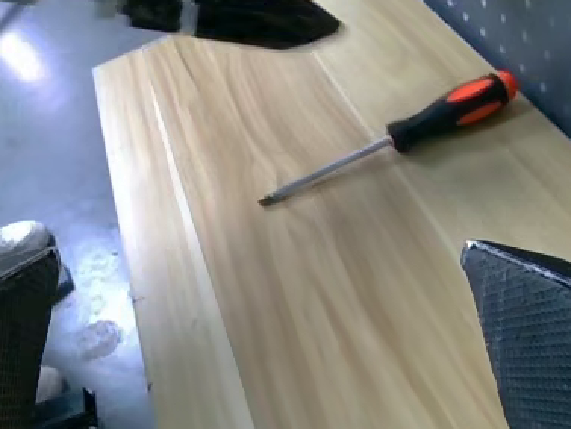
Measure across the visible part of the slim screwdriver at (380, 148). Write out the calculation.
True size ≈ 17.6 cm
Opposite edges: (267, 205), (515, 81)
Apparent size = √((515 - 267)² + (205 - 81)²) = 277 px
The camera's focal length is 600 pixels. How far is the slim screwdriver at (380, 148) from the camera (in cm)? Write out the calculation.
Depth = focal length × true size / apparent size = 600 × 17.6 / 277 = 38.1 cm
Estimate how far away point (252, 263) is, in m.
0.37
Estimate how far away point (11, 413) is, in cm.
8.0
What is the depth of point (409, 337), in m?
0.31
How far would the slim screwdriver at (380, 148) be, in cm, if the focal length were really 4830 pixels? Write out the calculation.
Depth = focal length × true size / apparent size = 4830 × 17.6 / 277 = 306.9 cm
